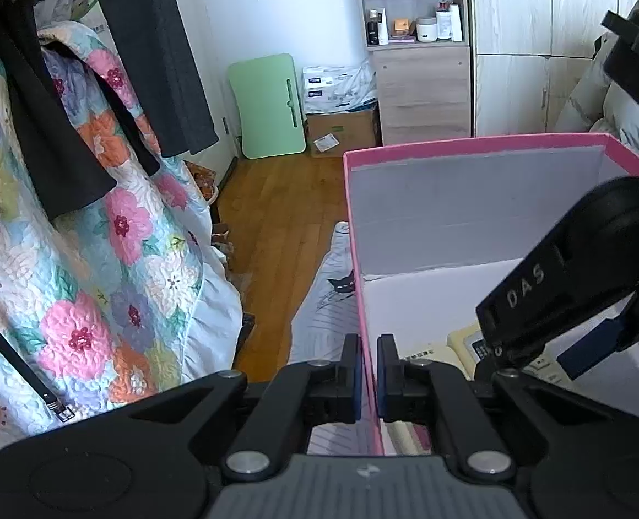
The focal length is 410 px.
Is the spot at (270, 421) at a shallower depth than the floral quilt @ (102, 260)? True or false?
True.

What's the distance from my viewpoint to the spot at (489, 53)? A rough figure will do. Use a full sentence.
The spot at (489, 53) is at a depth of 157 cm.

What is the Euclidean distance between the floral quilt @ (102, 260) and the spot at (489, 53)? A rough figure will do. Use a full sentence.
The straight-line distance between the floral quilt @ (102, 260) and the spot at (489, 53) is 172 cm.

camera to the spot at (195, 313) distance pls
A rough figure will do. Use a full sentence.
Measured from the camera, the spot at (195, 313) is 101 cm away.

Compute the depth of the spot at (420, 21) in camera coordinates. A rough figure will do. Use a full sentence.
Measured from the camera, the spot at (420, 21) is 164 cm away.

